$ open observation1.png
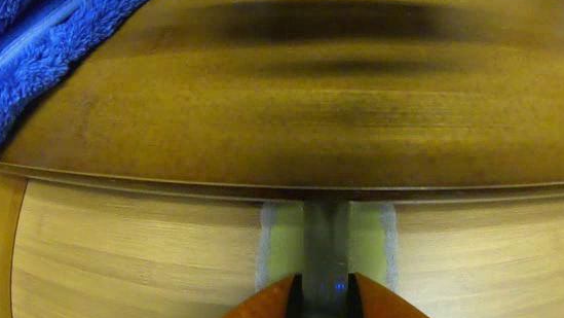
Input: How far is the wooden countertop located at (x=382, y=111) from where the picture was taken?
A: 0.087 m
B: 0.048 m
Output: A: 0.087 m
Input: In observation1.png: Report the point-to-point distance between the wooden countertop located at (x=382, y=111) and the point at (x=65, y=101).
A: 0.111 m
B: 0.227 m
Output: A: 0.111 m
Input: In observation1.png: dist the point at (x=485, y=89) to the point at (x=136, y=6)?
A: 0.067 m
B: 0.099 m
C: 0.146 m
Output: C: 0.146 m
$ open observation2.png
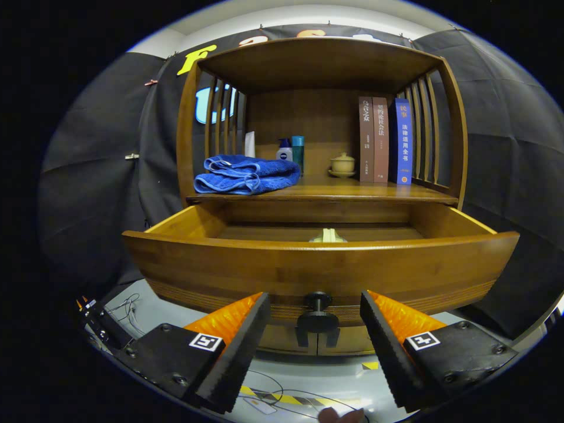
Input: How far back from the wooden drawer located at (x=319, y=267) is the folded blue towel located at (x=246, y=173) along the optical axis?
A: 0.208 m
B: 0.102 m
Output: A: 0.208 m
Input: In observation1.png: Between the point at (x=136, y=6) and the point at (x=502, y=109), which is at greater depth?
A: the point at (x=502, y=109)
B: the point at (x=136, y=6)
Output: B: the point at (x=136, y=6)
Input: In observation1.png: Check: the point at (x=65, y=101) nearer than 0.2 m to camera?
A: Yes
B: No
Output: A: Yes
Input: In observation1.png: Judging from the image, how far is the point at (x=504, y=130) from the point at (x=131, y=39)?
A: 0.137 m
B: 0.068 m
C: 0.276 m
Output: A: 0.137 m
